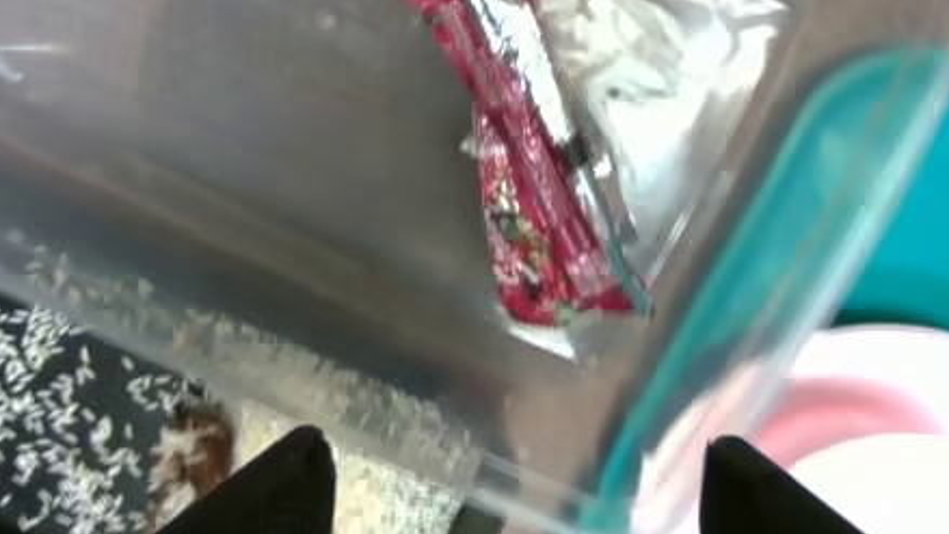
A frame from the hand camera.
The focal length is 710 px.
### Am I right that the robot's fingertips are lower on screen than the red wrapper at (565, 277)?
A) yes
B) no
A

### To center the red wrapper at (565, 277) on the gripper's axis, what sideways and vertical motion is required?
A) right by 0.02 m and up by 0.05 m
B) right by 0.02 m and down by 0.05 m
B

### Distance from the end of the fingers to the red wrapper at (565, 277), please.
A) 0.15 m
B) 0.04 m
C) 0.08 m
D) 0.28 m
A

